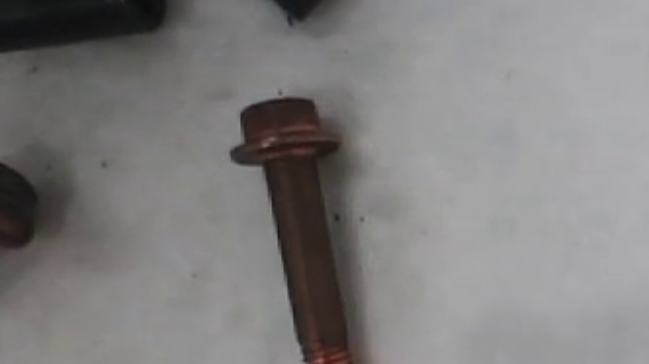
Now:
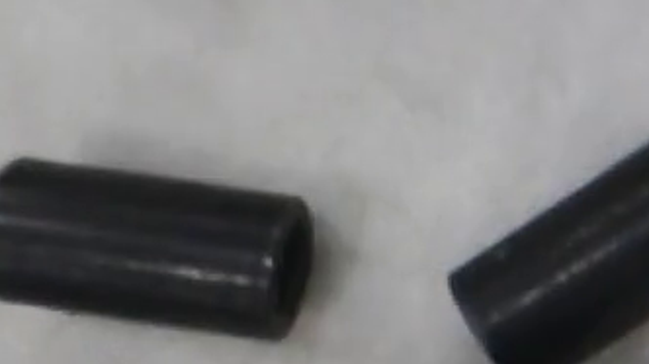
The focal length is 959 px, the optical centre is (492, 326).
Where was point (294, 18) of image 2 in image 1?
out of view
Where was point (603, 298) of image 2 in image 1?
out of view
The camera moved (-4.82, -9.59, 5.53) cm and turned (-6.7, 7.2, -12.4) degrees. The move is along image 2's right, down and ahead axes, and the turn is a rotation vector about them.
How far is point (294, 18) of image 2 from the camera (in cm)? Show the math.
Same point in image 1: out of view, so can't triangulate
Estimated depth ≈ 12.1 cm
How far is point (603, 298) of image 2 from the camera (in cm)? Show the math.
Same point in image 1: out of view, so can't triangulate
Estimated depth ≈ 10.8 cm
